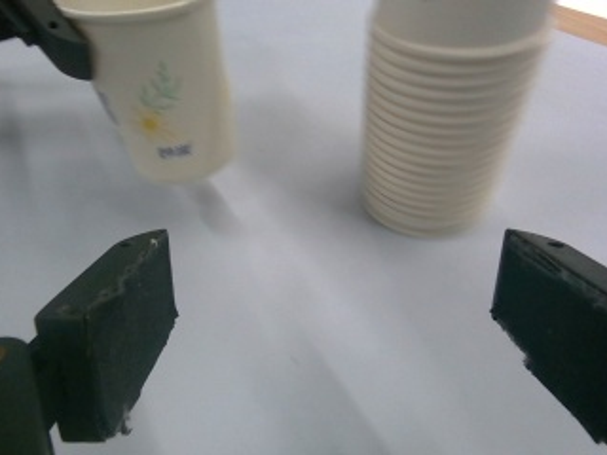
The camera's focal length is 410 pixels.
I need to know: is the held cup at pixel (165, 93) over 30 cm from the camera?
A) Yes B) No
B
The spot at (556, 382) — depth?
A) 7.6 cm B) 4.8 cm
A
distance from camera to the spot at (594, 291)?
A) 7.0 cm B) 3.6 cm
A
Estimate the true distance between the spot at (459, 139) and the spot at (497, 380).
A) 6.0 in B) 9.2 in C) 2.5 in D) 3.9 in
D
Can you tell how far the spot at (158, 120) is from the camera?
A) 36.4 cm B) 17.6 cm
B
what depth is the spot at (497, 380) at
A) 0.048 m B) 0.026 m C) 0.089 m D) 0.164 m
D
